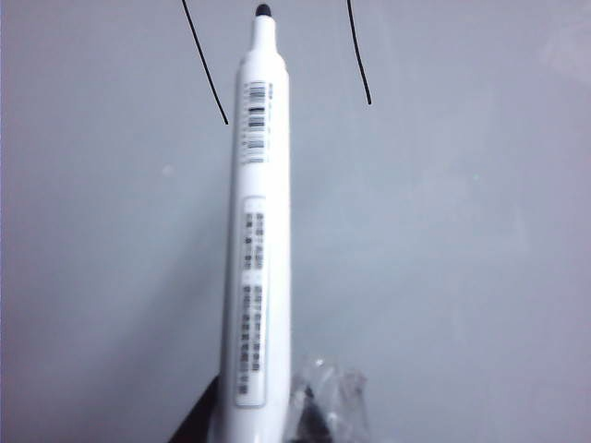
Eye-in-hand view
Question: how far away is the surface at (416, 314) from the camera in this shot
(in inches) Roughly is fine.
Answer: 12 inches.

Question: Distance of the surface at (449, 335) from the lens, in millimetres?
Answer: 310 millimetres.

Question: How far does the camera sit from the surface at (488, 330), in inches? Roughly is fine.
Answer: 12 inches.

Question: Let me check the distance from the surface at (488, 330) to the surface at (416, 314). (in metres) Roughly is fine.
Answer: 0.05 metres.

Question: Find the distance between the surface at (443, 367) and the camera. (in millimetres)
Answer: 324 millimetres.

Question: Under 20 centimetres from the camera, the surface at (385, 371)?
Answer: No.

